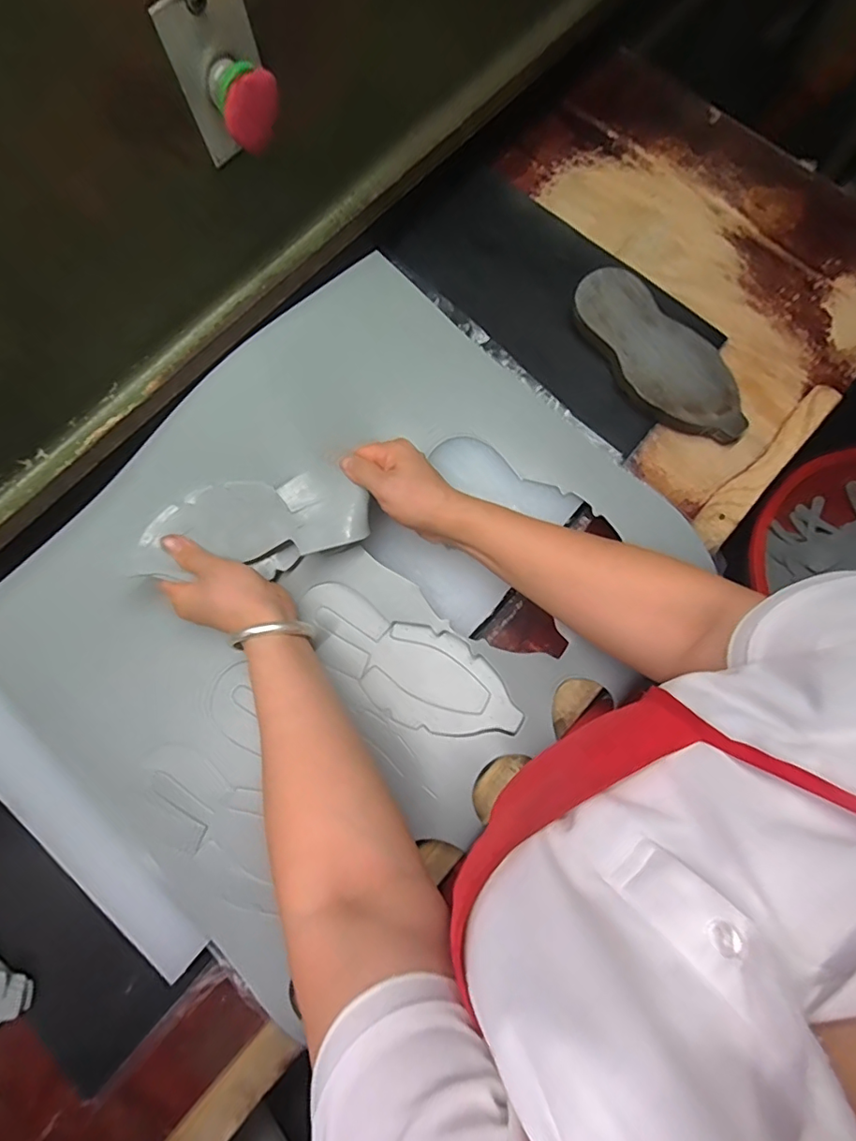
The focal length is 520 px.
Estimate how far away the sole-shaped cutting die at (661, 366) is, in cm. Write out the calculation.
Endpoints: (578, 284), (742, 435)
Physical span ≈ 22.8 cm
Span in pixels = sqrt((742 - 578)^2 + (435 - 284)^2) = 223 px
Distance from the camera = focal length * physical span / span in pixels = 520 * 22.8 / 223 = 53.2 cm
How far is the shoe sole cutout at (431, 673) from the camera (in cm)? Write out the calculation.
Endpoints: (369, 658), (522, 721)
Physical span ≈ 14.0 cm
Span in pixels = sqrt((522 - 369)^2 + (721 - 658)^2) = 165 px
Distance from the camera = focal length * physical span / span in pixels = 520 * 14.0 / 165 = 44.1 cm
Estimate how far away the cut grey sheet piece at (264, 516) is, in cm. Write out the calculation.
Endpoints: (135, 550), (369, 512)
Physical span ≈ 19.9 cm
Span in pixels = sqrt((369 - 135)^2 + (550 - 512)^2) = 237 px
Distance from the camera = focal length * physical span / span in pixels = 520 * 19.9 / 237 = 43.7 cm
